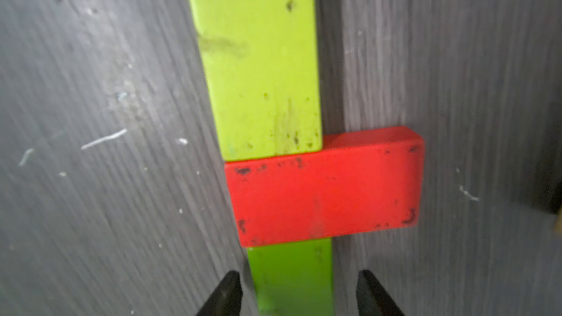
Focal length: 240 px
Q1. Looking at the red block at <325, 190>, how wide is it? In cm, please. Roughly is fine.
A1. 3 cm

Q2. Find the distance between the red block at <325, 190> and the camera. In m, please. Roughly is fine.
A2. 0.08 m

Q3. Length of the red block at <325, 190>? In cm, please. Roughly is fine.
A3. 6 cm

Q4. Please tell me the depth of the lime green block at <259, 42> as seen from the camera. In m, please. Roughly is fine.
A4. 0.06 m

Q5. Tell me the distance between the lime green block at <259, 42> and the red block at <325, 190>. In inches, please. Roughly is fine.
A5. 2 in

